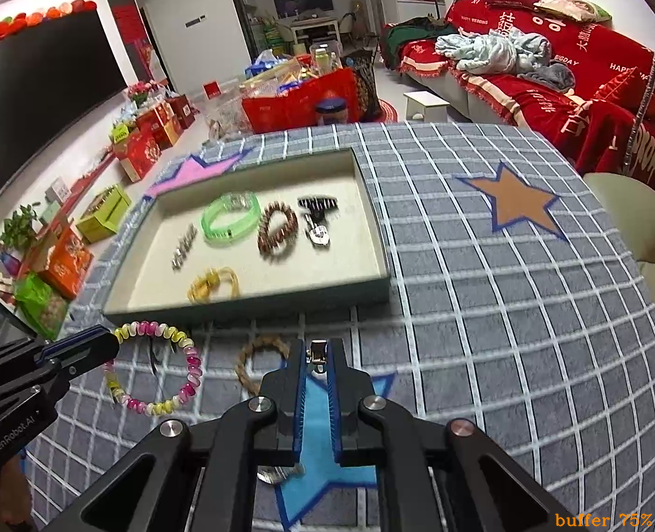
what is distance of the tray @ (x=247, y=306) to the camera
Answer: 22.4 cm
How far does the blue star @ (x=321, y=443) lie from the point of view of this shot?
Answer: 16.8 cm
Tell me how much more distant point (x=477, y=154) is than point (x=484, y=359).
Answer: 17.8 cm
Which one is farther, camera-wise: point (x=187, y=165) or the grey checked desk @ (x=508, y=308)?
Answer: point (x=187, y=165)
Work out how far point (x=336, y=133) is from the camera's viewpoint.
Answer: 45.2 cm
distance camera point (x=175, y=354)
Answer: 22.7 cm
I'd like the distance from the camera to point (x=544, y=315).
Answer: 19.6 cm
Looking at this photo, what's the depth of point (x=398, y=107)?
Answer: 187.6 cm
